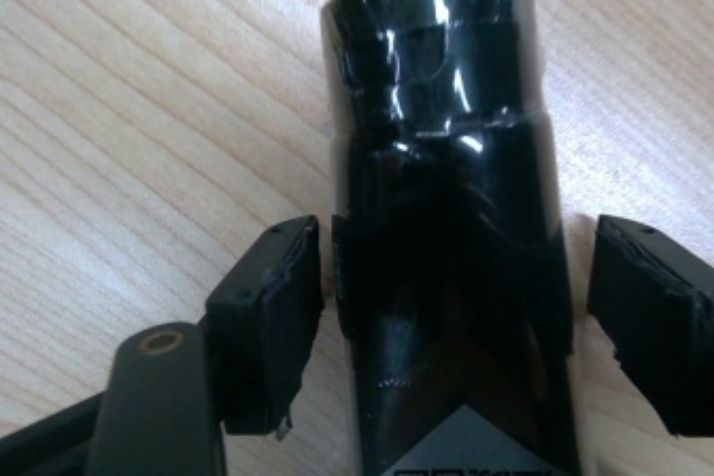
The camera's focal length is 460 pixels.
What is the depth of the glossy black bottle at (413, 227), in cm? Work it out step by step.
Physical span ≈ 3.6 cm
Opposite edges: (333, 232), (560, 219)
Span in pixels = √((560 − 333)² + (232 − 219)²) = 227 px
Distance = focal length × physical span / span in pixels = 460 × 3.6 / 227 = 7.3 cm
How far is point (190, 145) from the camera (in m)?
0.108
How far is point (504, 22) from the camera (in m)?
0.065
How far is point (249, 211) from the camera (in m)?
0.108
